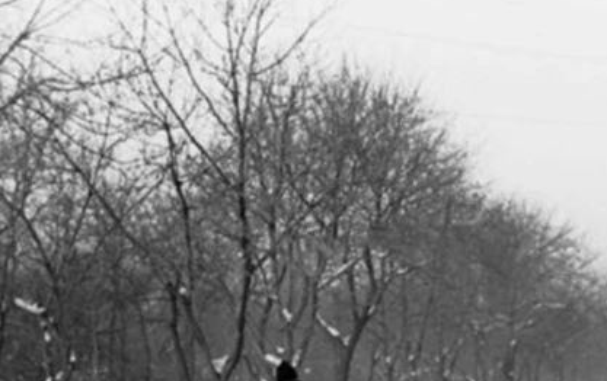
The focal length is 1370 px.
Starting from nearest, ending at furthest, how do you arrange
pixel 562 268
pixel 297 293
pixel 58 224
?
pixel 58 224, pixel 297 293, pixel 562 268

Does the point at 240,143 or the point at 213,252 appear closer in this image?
the point at 240,143

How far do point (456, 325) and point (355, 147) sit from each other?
96.3 ft

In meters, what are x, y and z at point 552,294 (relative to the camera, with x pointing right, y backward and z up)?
(13.13, -71.41, -5.48)

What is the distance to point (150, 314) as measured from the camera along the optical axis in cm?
6863

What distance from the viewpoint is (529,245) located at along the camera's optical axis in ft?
216

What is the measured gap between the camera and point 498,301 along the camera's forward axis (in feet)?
208

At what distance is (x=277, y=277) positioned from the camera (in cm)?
3039

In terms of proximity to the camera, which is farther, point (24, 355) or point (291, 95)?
point (24, 355)

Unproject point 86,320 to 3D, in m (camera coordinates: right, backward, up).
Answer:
(-8.94, -57.16, -5.39)

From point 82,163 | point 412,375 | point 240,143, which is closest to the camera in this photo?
point 240,143

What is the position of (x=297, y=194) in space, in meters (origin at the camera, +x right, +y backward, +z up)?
(-0.13, -30.92, -0.08)

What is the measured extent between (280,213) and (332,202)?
2.59m

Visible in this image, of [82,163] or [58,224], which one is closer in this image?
[82,163]

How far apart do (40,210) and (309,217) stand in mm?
7476

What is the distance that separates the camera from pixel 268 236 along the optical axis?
3248cm

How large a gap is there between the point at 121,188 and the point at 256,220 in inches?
125

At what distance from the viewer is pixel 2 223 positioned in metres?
39.6

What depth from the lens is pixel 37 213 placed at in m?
37.7

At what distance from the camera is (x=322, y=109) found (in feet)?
110

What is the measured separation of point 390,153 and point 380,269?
897 centimetres

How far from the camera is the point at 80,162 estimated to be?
3175 centimetres

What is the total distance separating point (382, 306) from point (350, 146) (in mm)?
19998
